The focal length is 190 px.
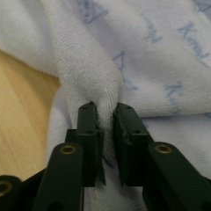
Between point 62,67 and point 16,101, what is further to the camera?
point 16,101

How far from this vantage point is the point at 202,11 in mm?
177

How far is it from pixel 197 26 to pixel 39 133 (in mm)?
157

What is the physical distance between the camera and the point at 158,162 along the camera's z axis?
0.063 meters

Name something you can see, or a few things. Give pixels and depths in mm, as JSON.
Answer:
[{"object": "towel", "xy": [166, 66], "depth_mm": 130}]

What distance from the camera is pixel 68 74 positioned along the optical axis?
10.8cm

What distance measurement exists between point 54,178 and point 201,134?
0.104m

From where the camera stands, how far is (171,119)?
13.1cm

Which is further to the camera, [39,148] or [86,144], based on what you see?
[39,148]

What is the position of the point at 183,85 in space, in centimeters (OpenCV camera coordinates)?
(4.9, -1.3, 12.6)

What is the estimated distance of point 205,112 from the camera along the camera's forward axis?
5.29 inches

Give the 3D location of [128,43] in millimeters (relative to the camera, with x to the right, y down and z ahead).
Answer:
(16, -44, 137)

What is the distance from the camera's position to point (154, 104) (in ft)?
0.400

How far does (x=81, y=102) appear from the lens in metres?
0.112

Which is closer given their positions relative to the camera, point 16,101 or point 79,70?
point 79,70

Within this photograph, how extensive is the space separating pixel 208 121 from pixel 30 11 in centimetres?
15.3

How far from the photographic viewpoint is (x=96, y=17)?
0.147 m

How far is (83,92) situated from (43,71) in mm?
46
